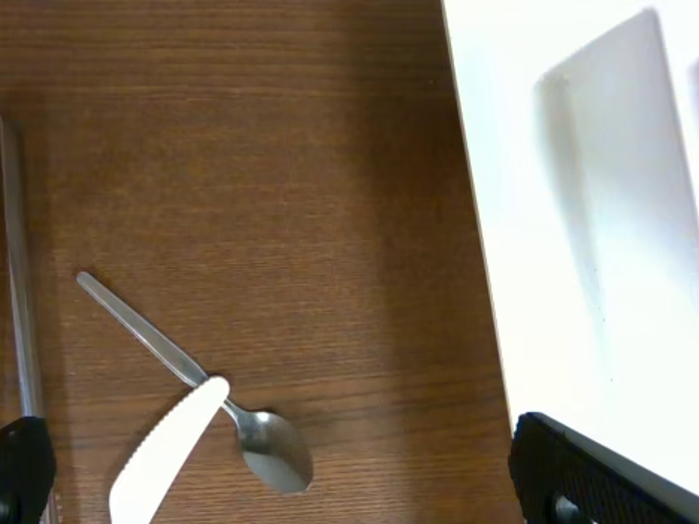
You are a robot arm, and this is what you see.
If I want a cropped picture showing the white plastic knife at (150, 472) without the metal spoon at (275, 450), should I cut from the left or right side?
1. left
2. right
2.
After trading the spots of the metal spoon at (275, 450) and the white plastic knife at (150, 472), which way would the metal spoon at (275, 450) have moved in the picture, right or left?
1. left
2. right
1.
